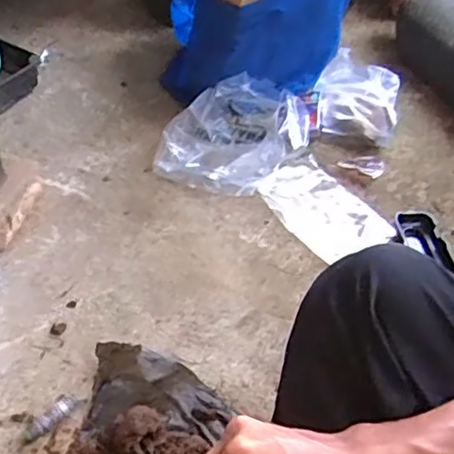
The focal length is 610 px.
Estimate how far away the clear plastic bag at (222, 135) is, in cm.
90.4
